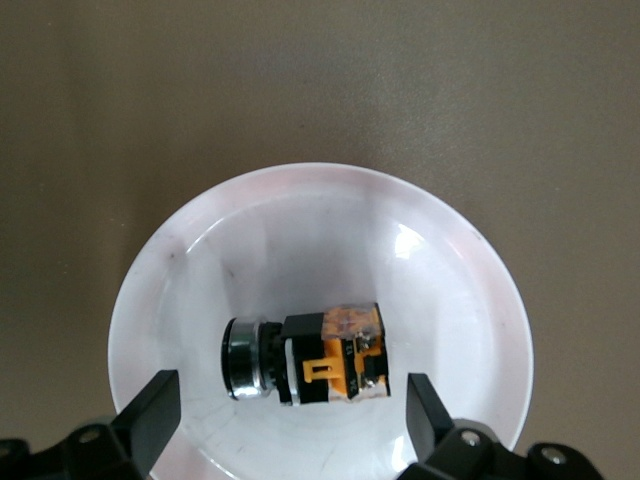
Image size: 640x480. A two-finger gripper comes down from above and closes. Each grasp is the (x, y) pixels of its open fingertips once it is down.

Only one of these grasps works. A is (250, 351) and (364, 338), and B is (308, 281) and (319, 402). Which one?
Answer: B

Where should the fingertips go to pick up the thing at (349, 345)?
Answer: [[212, 351], [404, 342]]

